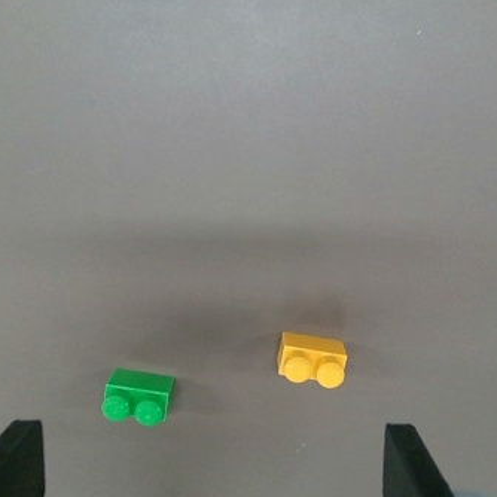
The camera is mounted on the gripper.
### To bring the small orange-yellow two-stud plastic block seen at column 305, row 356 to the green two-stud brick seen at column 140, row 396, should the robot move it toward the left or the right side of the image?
left

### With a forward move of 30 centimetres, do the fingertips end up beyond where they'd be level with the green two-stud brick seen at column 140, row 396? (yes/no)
No

